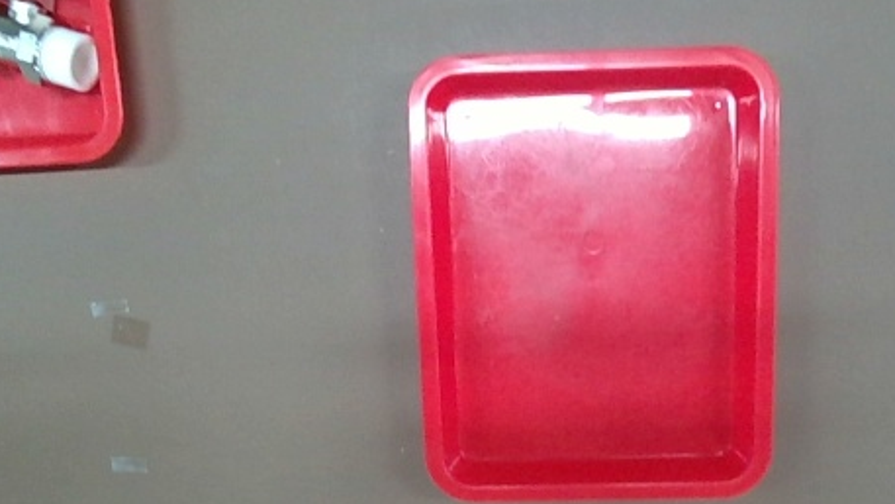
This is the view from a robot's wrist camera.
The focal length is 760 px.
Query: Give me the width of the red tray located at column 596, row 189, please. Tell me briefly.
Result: Around 0.26 m, I'd say.
